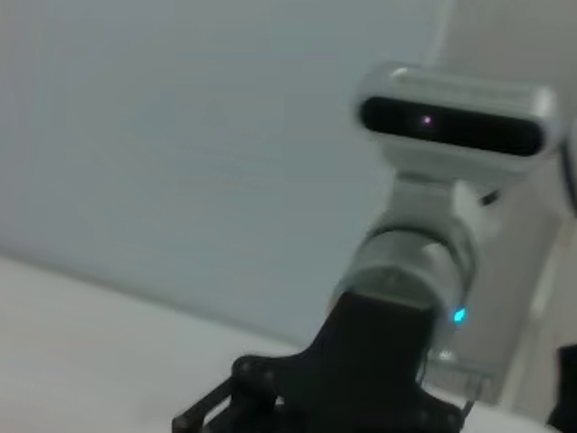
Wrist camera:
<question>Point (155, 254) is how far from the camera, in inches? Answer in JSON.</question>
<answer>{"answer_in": 35.6}</answer>
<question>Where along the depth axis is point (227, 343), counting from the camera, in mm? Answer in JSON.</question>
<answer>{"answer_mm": 860}</answer>
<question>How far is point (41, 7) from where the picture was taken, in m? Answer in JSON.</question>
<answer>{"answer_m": 0.854}</answer>
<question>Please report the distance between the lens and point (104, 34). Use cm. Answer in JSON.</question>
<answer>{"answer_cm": 85.5}</answer>
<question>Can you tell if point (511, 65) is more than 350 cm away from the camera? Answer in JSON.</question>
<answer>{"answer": false}</answer>
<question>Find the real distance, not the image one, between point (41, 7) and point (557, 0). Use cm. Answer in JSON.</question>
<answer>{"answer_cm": 107.8}</answer>
